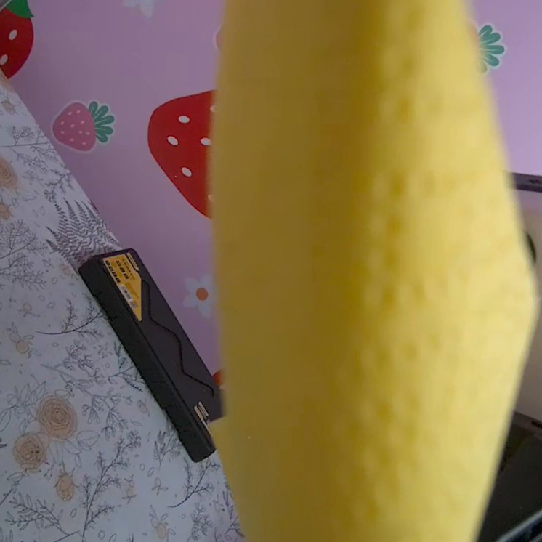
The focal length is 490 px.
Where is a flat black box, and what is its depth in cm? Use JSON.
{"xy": [152, 332], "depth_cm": 56.6}
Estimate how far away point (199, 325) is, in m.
0.726
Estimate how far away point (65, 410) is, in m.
0.435
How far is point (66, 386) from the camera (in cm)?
45.0
